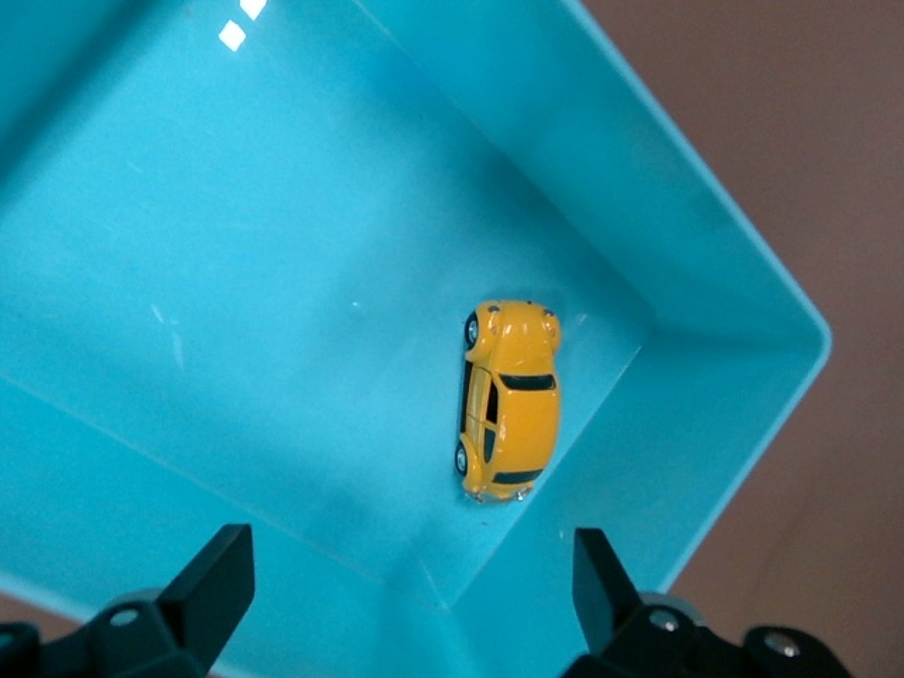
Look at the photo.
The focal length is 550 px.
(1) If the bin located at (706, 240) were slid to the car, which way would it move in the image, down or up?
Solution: Down.
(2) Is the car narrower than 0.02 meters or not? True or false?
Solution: False.
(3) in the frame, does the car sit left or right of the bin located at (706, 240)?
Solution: Left.
